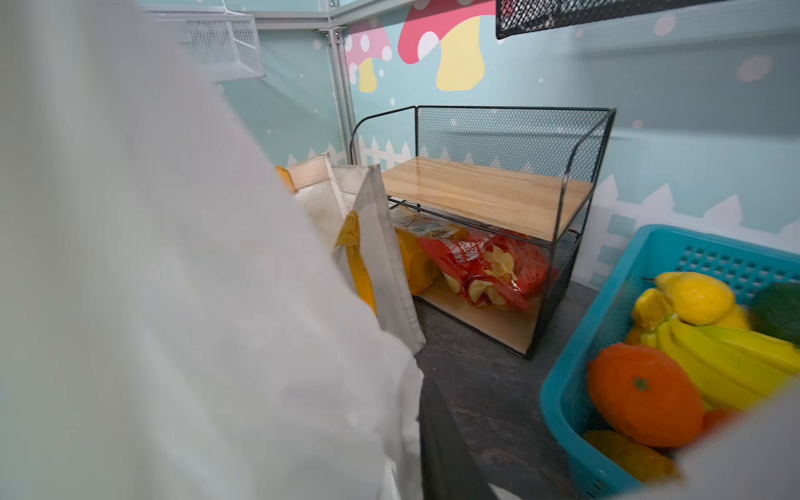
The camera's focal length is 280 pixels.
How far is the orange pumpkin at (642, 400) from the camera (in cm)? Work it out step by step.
True size ≈ 6.4 cm
Edge pixels: (614, 428), (678, 365)
Size in the image = √((678 - 614)² + (428 - 365)²) = 90 px
Depth = focal length · true size / size in the image = 280 · 6.4 / 90 = 19.9 cm
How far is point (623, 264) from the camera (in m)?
0.322
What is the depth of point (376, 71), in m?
0.664
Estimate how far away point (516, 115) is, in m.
0.469
